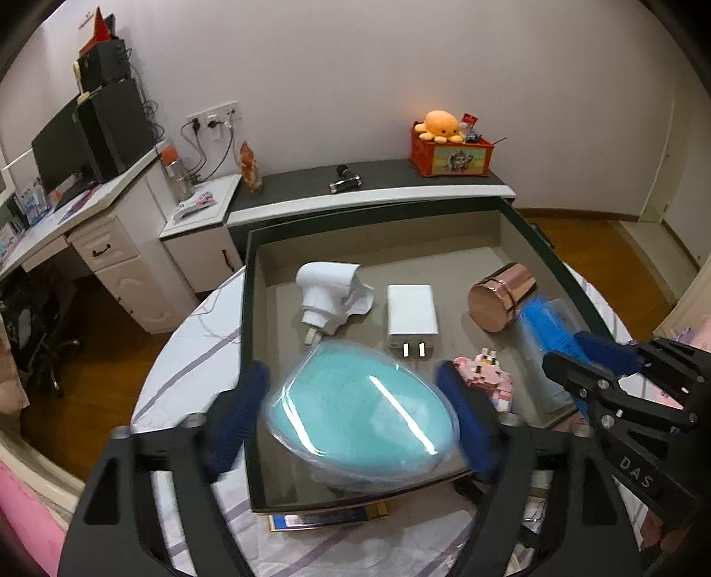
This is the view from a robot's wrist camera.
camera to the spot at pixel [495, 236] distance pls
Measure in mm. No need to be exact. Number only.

289

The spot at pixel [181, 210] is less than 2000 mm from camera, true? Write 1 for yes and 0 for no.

1

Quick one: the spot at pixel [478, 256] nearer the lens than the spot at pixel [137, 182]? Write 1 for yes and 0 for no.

1

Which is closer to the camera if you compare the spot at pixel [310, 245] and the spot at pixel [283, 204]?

spot at pixel [310, 245]

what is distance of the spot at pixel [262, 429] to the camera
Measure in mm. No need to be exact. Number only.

154

